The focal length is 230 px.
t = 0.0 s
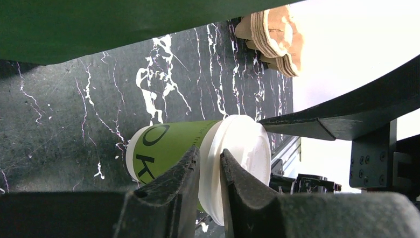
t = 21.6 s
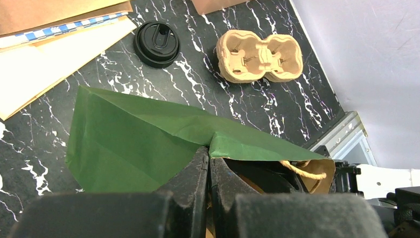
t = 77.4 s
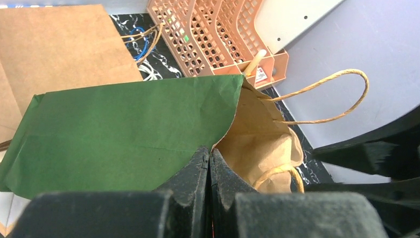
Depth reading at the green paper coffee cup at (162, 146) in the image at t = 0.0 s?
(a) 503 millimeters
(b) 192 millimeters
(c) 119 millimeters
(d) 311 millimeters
b
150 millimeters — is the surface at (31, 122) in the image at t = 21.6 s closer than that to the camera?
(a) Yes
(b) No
b
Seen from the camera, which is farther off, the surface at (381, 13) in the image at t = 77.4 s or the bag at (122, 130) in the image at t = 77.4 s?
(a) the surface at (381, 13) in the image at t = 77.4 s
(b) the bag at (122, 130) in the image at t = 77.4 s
a
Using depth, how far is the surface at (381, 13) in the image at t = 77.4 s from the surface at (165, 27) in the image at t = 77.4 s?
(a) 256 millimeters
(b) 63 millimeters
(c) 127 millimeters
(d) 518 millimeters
d
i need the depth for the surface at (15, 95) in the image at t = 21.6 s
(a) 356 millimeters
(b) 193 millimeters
a
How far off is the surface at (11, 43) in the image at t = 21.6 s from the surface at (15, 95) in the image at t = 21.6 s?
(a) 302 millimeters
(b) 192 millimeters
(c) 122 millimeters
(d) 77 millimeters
d
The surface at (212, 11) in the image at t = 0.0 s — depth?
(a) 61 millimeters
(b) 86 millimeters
b
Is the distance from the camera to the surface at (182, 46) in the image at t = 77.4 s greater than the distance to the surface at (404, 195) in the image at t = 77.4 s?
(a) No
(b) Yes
b
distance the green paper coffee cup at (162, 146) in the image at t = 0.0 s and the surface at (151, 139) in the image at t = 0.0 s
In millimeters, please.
17 millimeters
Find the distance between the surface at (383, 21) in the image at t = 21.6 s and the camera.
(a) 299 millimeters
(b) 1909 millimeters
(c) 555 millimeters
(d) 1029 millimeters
c
